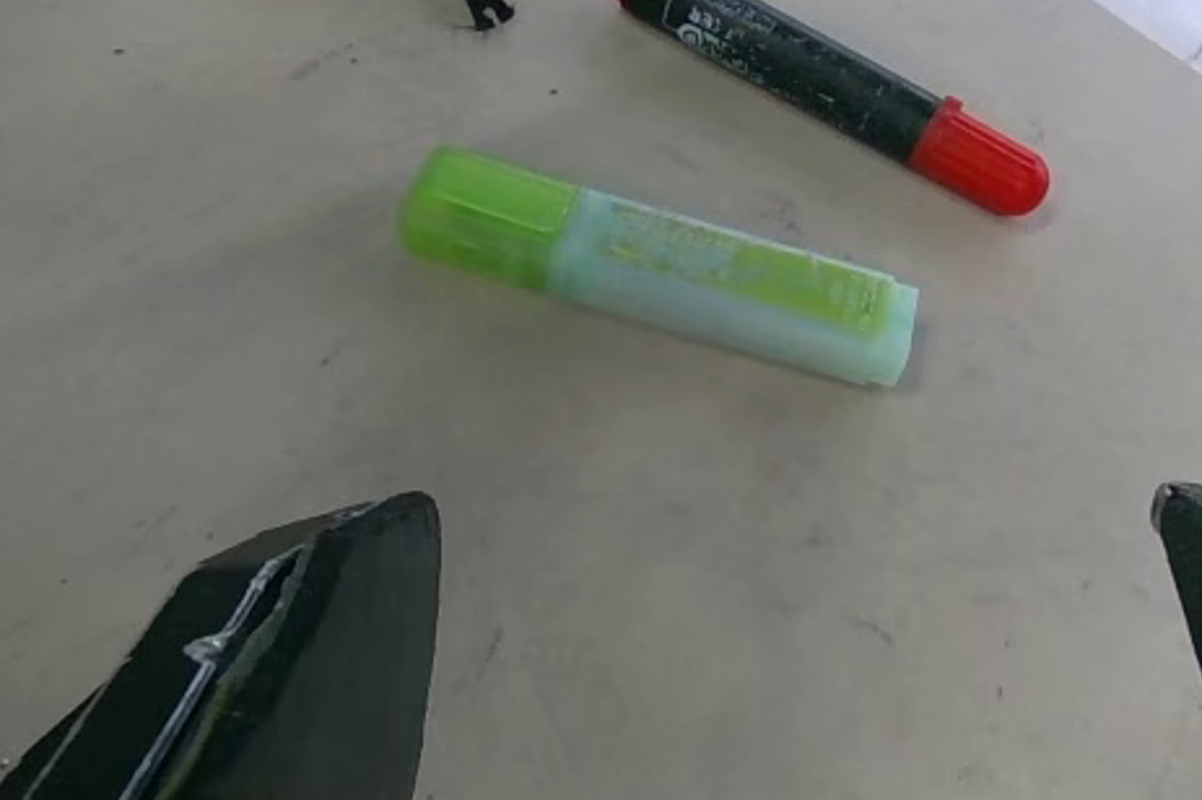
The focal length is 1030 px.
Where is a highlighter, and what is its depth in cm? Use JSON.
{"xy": [660, 271], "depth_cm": 20.6}
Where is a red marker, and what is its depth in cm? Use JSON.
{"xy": [832, 74], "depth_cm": 23.9}
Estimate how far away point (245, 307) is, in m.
0.20
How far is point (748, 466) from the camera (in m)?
0.19
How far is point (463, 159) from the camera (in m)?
0.21
